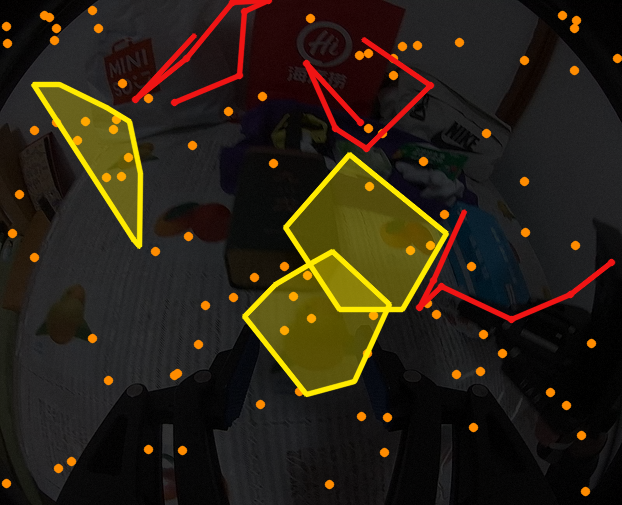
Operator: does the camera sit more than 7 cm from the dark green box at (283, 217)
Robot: yes
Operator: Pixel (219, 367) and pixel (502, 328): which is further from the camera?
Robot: pixel (502, 328)
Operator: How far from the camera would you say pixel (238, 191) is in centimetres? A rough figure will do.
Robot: 17
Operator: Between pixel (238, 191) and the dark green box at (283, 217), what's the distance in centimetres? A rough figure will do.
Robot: 4
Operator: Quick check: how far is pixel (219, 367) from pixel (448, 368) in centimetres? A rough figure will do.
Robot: 21
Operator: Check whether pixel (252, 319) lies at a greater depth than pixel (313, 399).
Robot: yes
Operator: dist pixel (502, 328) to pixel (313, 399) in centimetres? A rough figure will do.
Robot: 15
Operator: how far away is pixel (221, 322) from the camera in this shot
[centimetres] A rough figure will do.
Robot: 18
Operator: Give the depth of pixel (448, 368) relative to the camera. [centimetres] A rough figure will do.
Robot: 19
